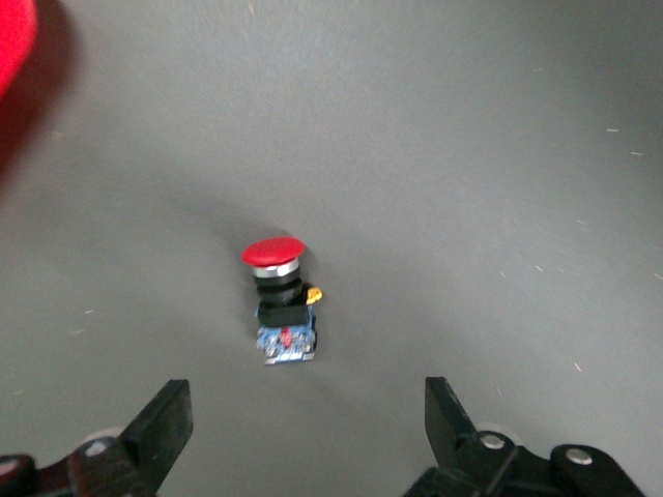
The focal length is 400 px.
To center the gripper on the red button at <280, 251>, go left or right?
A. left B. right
A.
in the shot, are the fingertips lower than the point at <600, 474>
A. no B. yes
A.
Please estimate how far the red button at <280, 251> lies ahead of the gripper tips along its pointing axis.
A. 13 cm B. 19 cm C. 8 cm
C.
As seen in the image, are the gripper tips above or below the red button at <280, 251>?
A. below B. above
A.
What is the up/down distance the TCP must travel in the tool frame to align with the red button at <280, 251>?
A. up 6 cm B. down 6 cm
A.
